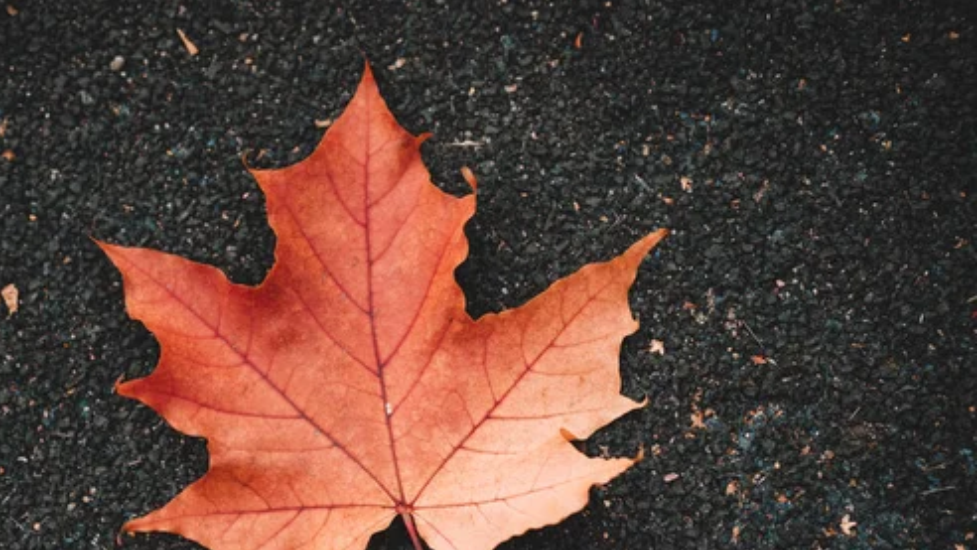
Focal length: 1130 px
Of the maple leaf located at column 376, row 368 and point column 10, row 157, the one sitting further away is point column 10, row 157.
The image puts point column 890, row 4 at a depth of 279 millimetres.
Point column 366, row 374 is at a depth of 247 millimetres.
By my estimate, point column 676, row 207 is 279 millimetres from the camera.
